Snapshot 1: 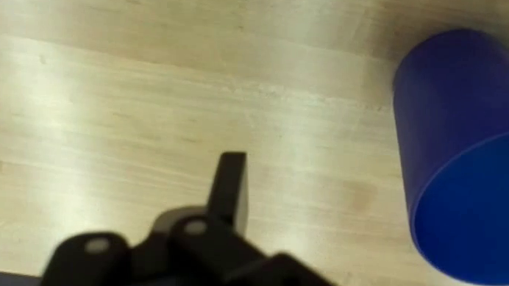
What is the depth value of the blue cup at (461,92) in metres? 0.201 m
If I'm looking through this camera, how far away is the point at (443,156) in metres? 0.179 m
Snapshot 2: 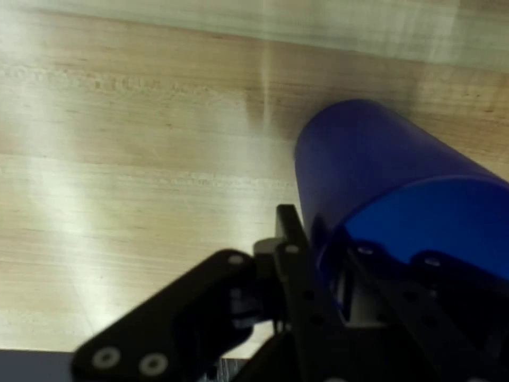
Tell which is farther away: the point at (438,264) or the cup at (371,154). the cup at (371,154)
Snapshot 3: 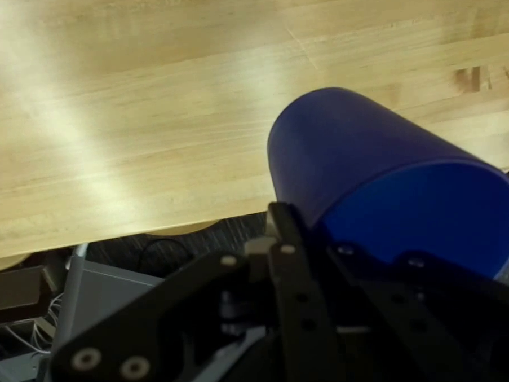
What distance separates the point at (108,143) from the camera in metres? 0.370 m
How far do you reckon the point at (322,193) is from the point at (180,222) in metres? 0.310 m
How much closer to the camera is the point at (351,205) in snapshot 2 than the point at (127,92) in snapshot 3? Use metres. 0.207 m
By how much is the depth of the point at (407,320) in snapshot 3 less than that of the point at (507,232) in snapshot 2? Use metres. 0.069 m
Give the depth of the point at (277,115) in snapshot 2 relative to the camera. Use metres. 0.214 m
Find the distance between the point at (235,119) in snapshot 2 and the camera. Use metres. 0.213 m
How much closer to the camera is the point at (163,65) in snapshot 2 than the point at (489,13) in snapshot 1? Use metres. 0.052 m
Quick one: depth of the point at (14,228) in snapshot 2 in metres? 0.239 m
